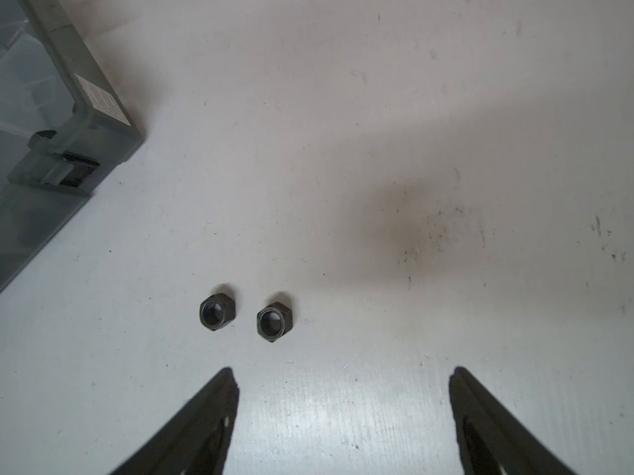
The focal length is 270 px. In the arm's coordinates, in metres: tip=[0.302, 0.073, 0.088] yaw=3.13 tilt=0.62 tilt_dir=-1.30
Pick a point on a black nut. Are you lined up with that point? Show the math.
Black nut: at (219, 307)
Where the gripper would land if lowered vertically: (366, 334)
Gap right in the image ≈ -0.107 m
Gap up in the image ≈ 0.013 m
Image right, in the arm's axes = (cos(yaw), sin(yaw)) = (cos(3.13), sin(3.13)) = (-1.000, 0.012)
Image up, in the arm's axes = (-sin(yaw), cos(yaw)) = (-0.012, -1.000)
Move = gap right × image right + gap up × image up = -0.107 × (-1.000, 0.012) + 0.013 × (-0.012, -1.000) = (0.107, -0.014) m
Goal = tip + move = (0.302, 0.073) + (0.107, -0.014) = (0.409, 0.059) m
Length of the move = √(0.107² + (-0.014)²) = 0.108 m
Lined up (within 0.02 m)? 0.108 ≥ 0.02, so no
